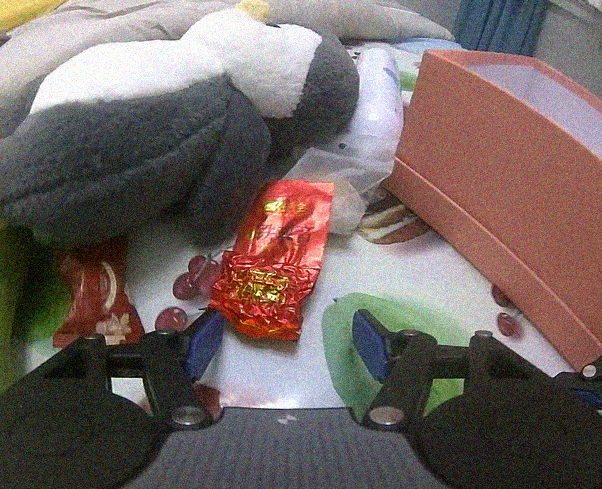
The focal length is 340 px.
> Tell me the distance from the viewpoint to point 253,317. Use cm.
16.4 centimetres
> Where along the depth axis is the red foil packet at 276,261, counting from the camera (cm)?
17.8 centimetres
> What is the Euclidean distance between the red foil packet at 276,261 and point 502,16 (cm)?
233.4 centimetres
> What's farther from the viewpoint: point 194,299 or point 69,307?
point 194,299
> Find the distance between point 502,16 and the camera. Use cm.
146.8 centimetres
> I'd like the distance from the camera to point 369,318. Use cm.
13.4 centimetres
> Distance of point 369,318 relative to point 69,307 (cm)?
14.4 centimetres
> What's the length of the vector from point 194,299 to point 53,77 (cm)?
17.3 centimetres
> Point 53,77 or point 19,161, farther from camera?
point 53,77
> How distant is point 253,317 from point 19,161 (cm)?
13.8 centimetres
